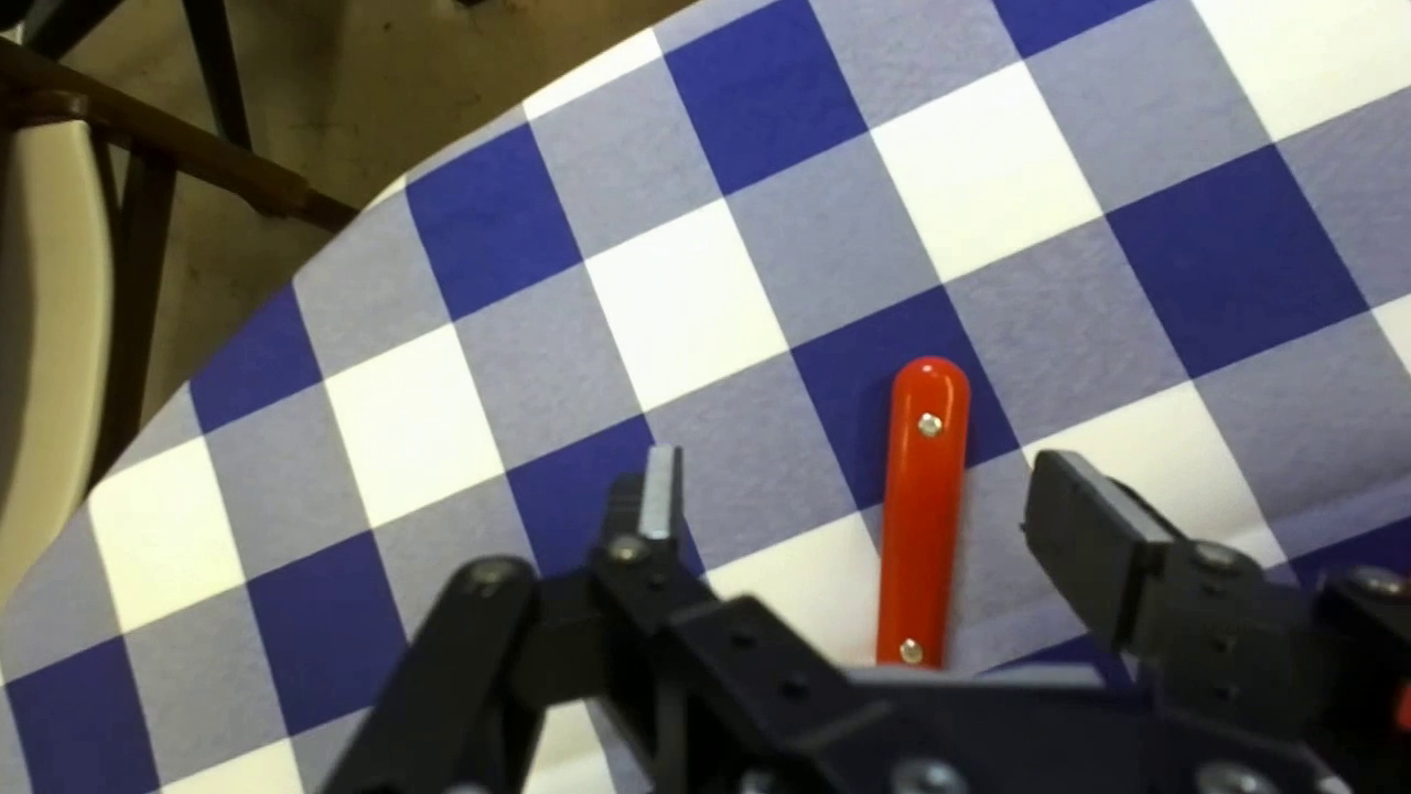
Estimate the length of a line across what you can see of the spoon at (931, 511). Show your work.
Real size ≈ 1.7 cm
Edge pixels: (883, 508), (960, 514)
Apparent size = √((960 − 883)² + (514 − 508)²) = 77 px
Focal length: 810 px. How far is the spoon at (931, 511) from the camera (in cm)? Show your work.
Depth = focal length × real size / apparent size = 810 × 1.7 / 77 = 17.9 cm
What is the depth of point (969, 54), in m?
0.204
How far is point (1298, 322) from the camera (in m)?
0.184
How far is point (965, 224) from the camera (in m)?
0.200
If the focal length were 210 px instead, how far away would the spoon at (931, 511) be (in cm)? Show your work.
Depth = focal length × real size / apparent size = 210 × 1.7 / 77 = 4.6 cm
